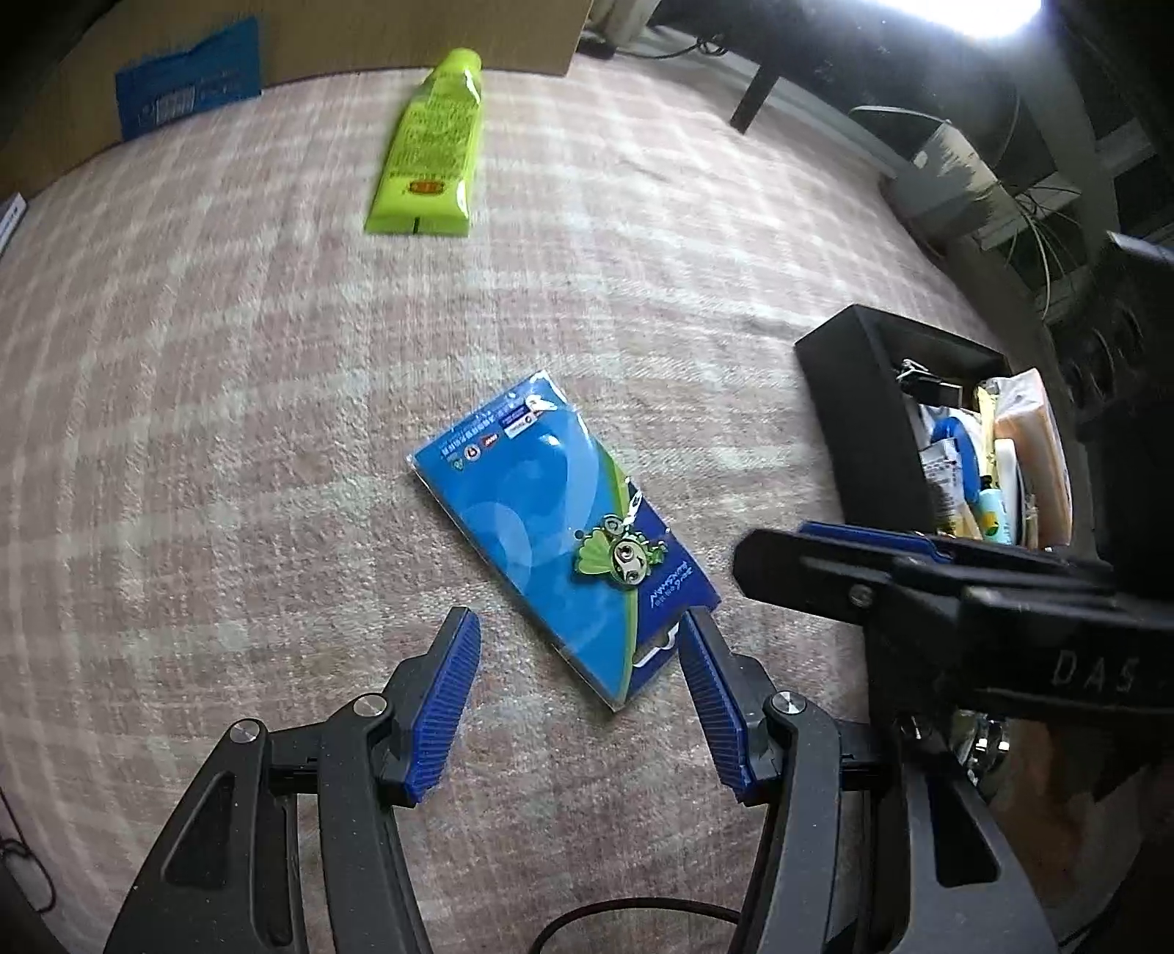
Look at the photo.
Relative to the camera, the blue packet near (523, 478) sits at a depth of 126 millimetres.
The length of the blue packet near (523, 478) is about 94 millimetres.
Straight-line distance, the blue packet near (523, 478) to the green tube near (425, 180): 119 millimetres.
